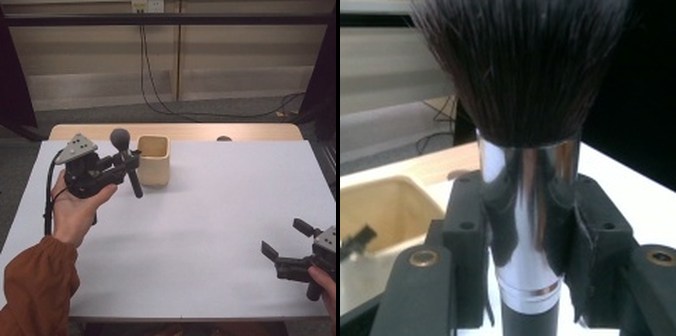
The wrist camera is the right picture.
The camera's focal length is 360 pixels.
How far away from the viewer does the ferrule near (526, 220) sit?
(1) 46 mm
(2) 83 mm
(3) 149 mm
(2) 83 mm
Assess if the point at (370, 34) is at a larger distance from the camera than the point at (628, 257).
(1) No
(2) Yes
(2) Yes
Let me know the depth of the point at (382, 122).
(1) 1787 mm
(2) 3089 mm
(1) 1787 mm
How much distance separates the camera from the point at (408, 124)?
(1) 1942 mm
(2) 4107 mm
(1) 1942 mm
What distance separates the ferrule near (526, 220) from the point at (370, 34)?
(1) 1549 mm
(2) 795 mm
(1) 1549 mm
Give me the range from the camera to the point at (542, 261).
(1) 245 mm
(2) 124 mm
(3) 175 mm
(4) 89 mm
(4) 89 mm
